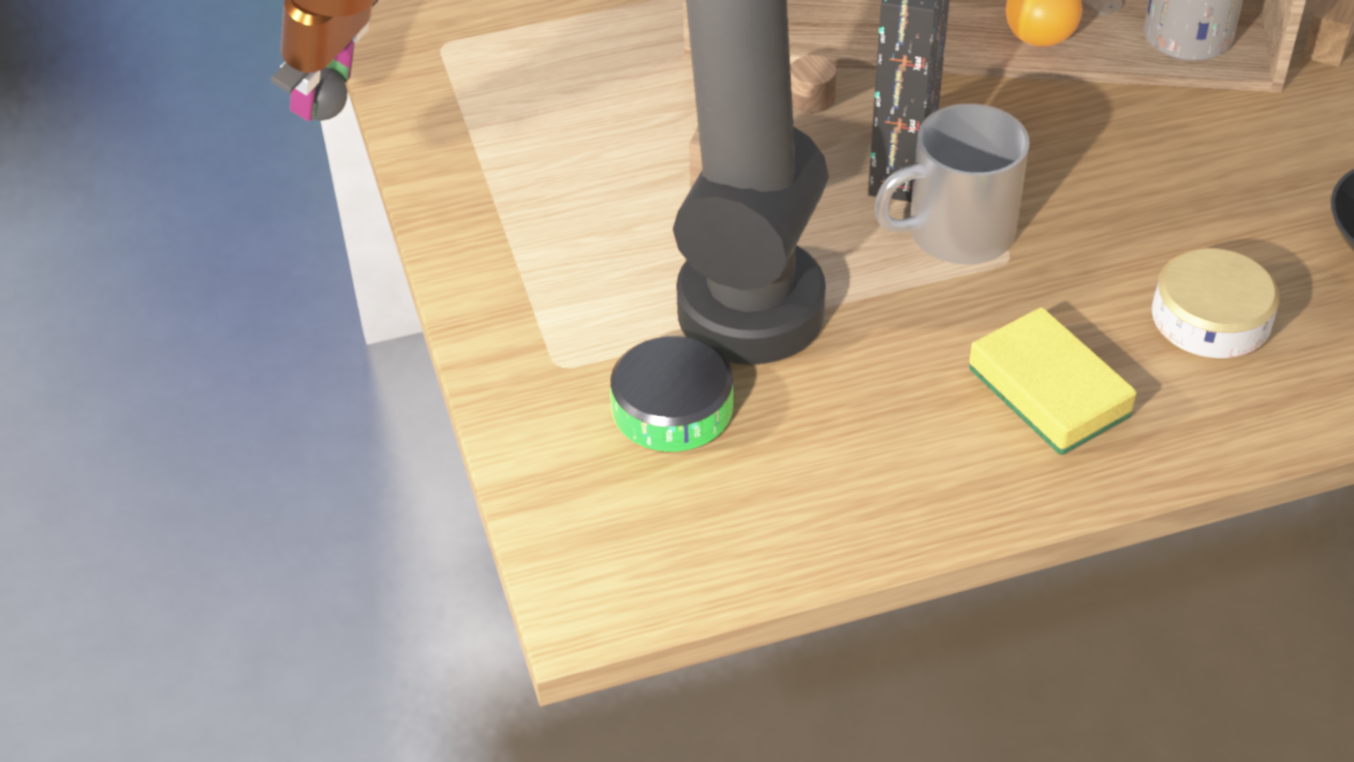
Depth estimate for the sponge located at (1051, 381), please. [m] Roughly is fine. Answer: 1.3
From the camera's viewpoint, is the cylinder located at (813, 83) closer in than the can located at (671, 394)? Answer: No.
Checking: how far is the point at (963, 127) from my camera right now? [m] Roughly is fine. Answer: 1.5
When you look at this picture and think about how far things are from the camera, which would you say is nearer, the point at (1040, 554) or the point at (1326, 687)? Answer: point at (1040, 554)
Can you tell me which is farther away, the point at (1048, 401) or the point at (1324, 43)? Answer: point at (1324, 43)
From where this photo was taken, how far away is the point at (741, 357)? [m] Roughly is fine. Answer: 1.4
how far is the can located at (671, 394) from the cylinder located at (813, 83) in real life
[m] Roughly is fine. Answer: 0.4
